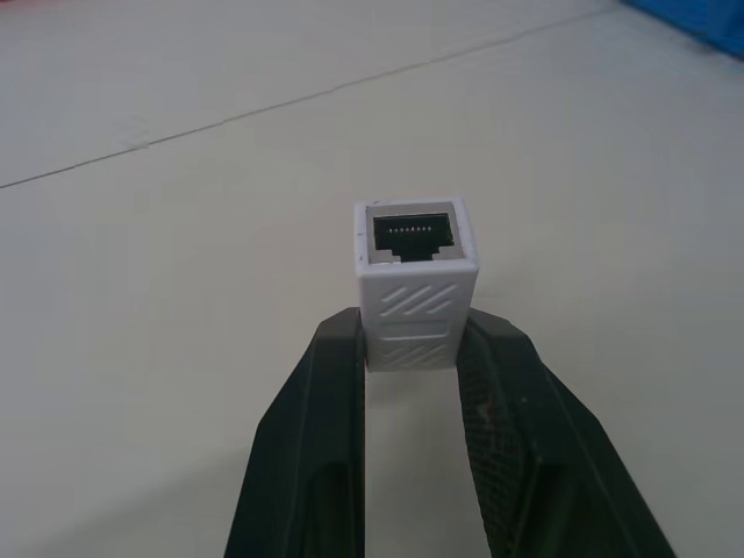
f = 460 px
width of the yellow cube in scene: no yellow cube visible
can see the coupler: yes
